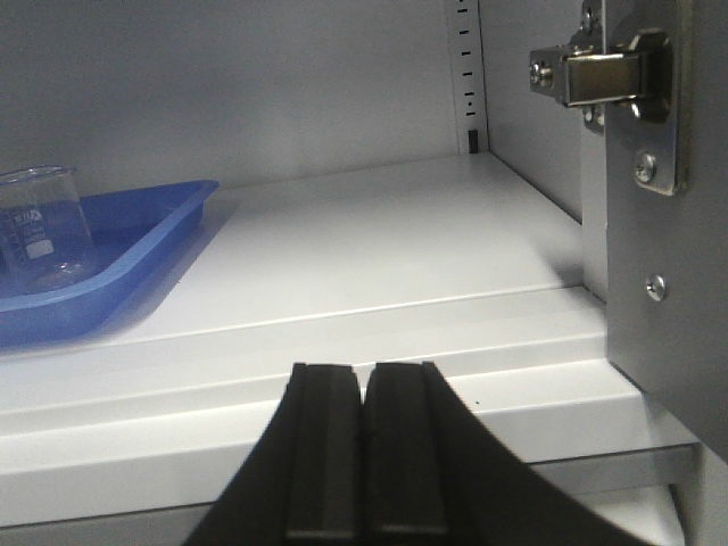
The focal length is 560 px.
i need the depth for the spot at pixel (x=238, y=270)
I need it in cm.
34.1cm

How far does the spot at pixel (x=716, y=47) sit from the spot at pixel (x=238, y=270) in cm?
26.8cm

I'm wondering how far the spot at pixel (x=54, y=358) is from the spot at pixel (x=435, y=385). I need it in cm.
23.2cm

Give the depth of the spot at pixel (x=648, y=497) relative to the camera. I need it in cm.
22.1cm

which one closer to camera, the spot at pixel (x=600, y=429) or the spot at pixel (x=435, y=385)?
the spot at pixel (x=435, y=385)

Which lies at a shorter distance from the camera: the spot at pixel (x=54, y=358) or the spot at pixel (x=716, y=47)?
the spot at pixel (x=716, y=47)

